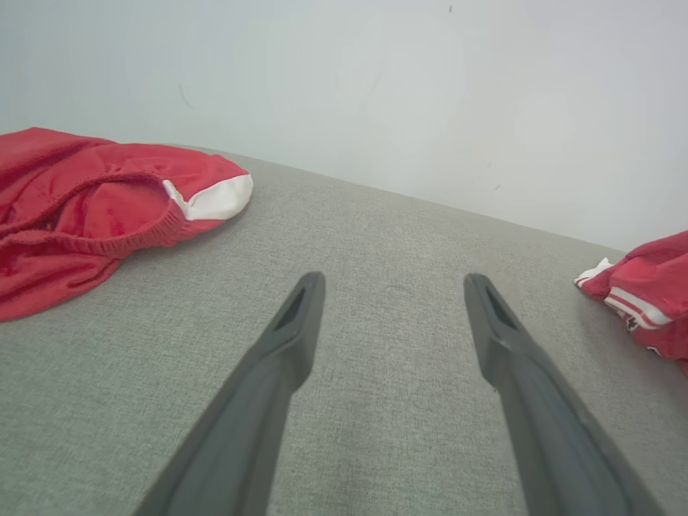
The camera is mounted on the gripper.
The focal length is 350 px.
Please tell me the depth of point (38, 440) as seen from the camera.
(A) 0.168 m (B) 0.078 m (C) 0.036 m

A

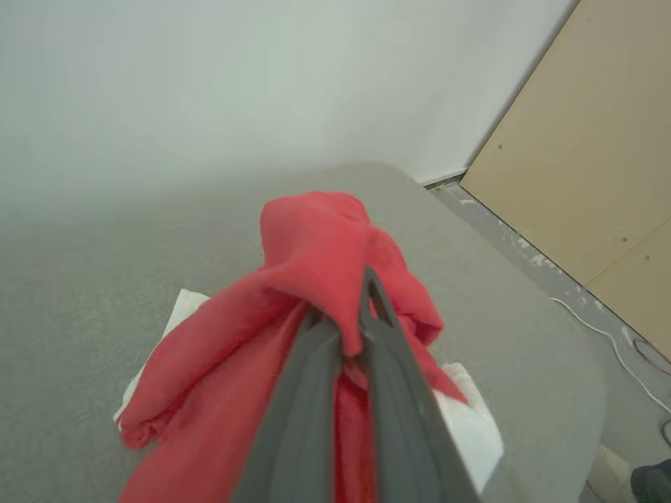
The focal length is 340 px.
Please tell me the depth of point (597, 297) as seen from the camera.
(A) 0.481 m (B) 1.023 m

B

